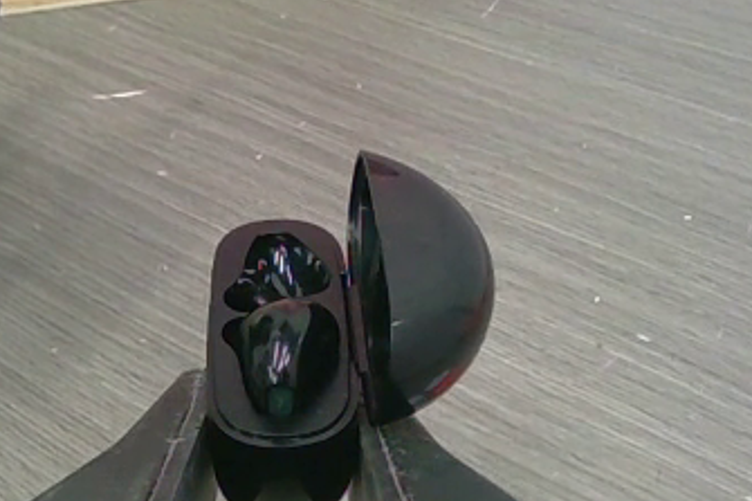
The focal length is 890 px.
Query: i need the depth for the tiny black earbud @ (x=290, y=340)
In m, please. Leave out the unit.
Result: 0.116
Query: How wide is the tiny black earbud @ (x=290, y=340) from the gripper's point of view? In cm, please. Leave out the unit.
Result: 1.4
